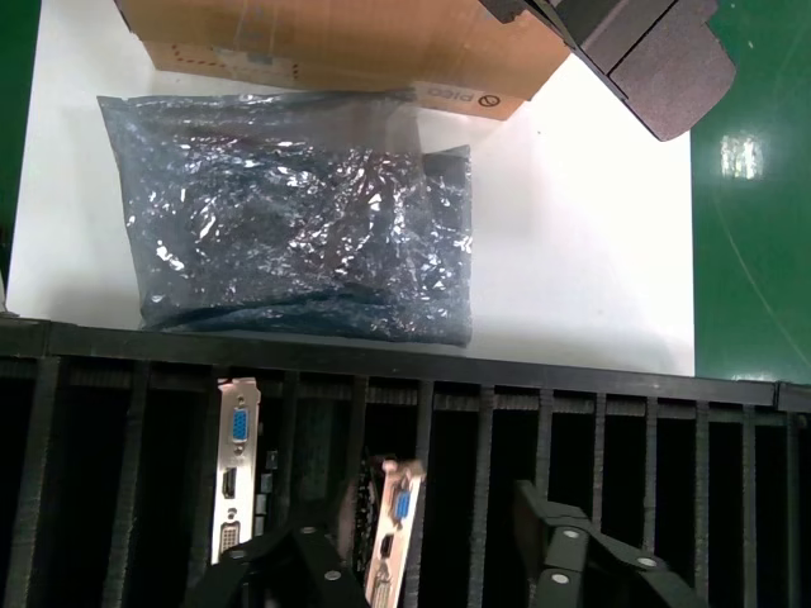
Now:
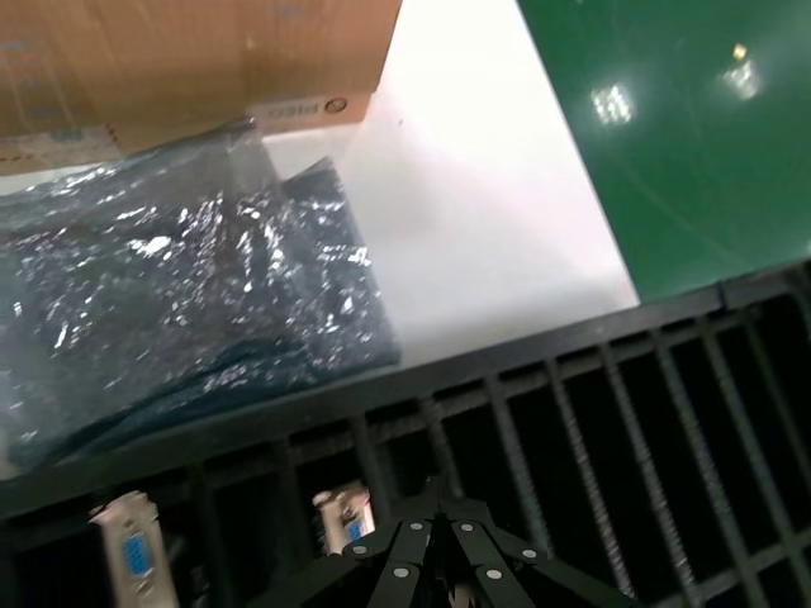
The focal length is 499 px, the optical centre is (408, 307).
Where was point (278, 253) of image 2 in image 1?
[400, 219]
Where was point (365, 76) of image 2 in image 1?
[524, 87]
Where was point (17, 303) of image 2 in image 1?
[183, 190]
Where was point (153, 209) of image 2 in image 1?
[311, 147]
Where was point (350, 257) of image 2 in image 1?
[456, 242]
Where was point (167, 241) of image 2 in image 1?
[313, 177]
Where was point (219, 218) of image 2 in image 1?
[361, 172]
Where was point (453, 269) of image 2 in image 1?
[537, 281]
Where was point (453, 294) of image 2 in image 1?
[529, 303]
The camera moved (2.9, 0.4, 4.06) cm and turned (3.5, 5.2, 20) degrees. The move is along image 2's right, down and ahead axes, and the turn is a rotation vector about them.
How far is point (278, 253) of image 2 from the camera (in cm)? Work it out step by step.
Same point in image 1: (400, 219)
Lens distortion: small
With the camera's turn undone = (400, 219) rotated by (-3.5, -5.2, -20) degrees = (331, 265)
Parallax in x = 331 - 278 = 53 px
Pixels from centre = 331 - 408 = -77 px
Depth = (focal length * move right - pixels from centre * move ahead) / parallax = (499 * 2.9 - (-77) * 4.06) / 53 = (1447.1 - (-312.62)) / 53 = 1759.72 / 53 = 33.2 cm
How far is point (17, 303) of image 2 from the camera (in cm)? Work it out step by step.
Same point in image 1: (183, 190)
Lens distortion: small
With the camera's turn undone = (183, 190) rotated by (-3.5, -5.2, -20) degrees = (106, 311)
Parallax in x = 106 - 17 = 89 px
Pixels from centre = 106 - 408 = -302 px
Depth = (focal length * move right - pixels from centre * move ahead) / parallax = (499 * 2.9 - (-302) * 4.06) / 89 = (1447.1 - (-1226.12)) / 89 = 2673.22 / 89 = 30.0 cm
